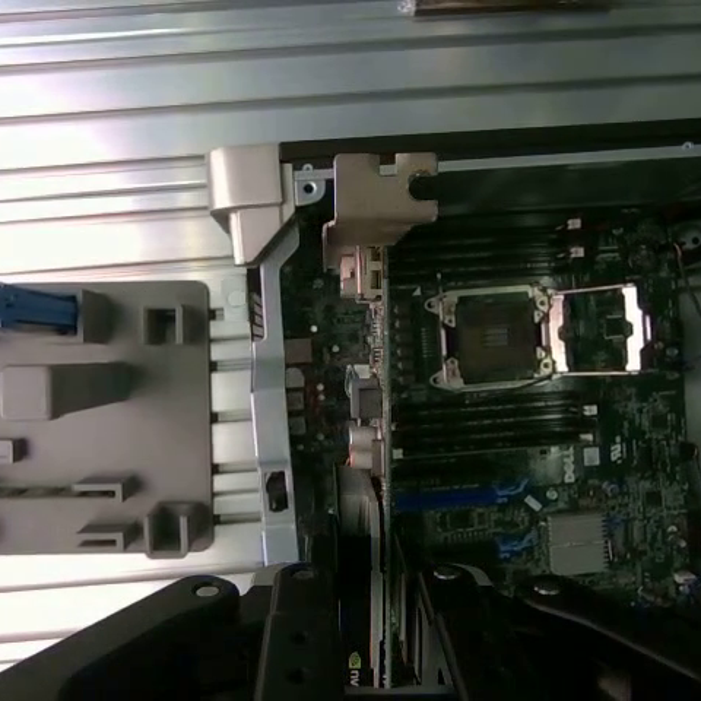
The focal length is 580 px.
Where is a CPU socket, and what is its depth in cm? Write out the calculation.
Position in the image: (507, 336)
Edge pixels: (440, 342), (648, 326)
Size in the image = √((648 − 440)² + (342 − 326)²) = 209 px
Real size ≈ 13.9 cm
Depth = focal length × real size ÷ size in the image = 580 × 13.9 ÷ 209 = 38.6 cm
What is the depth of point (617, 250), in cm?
43.1
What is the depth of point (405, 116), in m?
0.447
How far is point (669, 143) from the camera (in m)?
0.283
